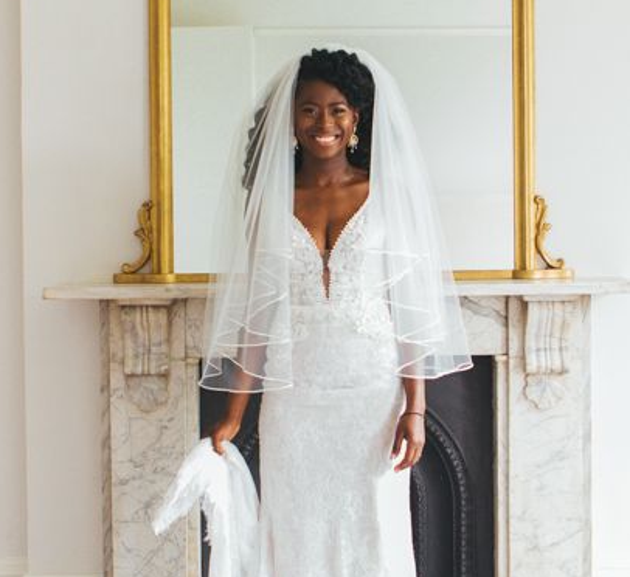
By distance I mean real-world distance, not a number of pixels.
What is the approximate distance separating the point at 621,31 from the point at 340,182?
1270mm

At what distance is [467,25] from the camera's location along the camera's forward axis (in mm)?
3149

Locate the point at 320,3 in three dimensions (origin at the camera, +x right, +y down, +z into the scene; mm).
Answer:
(17, -896, 3112)

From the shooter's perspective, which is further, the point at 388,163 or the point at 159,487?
the point at 159,487

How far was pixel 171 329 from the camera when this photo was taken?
3.15 metres

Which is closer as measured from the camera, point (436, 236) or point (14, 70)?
point (436, 236)

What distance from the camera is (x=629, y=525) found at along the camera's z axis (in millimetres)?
3311

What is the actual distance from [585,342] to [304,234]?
115cm

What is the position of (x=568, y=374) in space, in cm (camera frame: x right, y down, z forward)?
(79, 27, 314)

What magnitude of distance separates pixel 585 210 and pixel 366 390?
1182 mm

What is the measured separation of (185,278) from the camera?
3172 millimetres

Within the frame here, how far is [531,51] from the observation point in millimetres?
3162

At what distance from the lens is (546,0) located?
319 cm

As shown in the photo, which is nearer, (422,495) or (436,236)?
(436,236)

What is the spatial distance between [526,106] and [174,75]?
1.13 metres

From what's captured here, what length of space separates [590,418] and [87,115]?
188 cm

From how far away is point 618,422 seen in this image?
3.30 m

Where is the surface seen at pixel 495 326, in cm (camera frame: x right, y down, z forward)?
(57, 12, 315)

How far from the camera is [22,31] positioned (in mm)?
3174

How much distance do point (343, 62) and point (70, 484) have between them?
170 centimetres

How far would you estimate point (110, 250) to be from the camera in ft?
10.6
